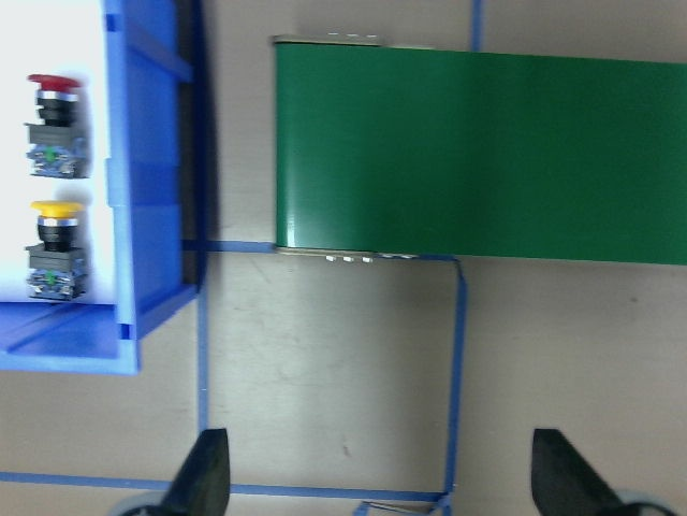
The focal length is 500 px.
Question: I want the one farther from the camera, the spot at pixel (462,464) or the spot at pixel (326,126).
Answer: The spot at pixel (462,464)

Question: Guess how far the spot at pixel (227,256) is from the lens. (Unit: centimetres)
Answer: 45.7 centimetres

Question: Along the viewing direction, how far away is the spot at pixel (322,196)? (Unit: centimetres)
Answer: 38.1 centimetres

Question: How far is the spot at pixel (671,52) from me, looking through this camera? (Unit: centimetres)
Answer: 43.3 centimetres

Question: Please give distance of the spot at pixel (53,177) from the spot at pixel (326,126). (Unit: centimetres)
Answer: 21.7 centimetres

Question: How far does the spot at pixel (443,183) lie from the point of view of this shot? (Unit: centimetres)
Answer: 38.1 centimetres

